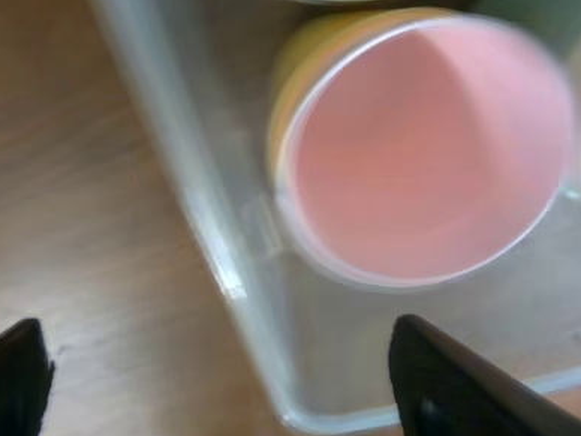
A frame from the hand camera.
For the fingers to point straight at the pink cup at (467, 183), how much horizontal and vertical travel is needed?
right 0.074m, then up 0.004m

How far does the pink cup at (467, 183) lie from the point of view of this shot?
0.147m

